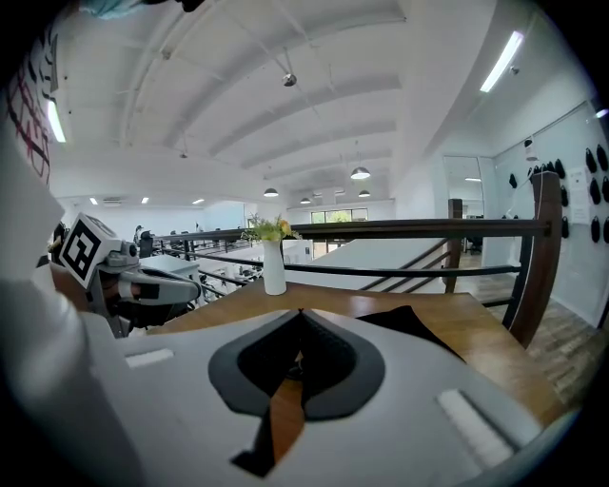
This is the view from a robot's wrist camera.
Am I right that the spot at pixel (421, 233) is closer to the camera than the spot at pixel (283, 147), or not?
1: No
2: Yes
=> 2
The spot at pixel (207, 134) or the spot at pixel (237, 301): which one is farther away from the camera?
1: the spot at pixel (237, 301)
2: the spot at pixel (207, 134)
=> 2
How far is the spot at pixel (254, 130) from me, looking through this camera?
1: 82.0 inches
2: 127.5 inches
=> 2
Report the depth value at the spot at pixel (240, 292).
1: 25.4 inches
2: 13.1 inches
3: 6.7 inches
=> 1
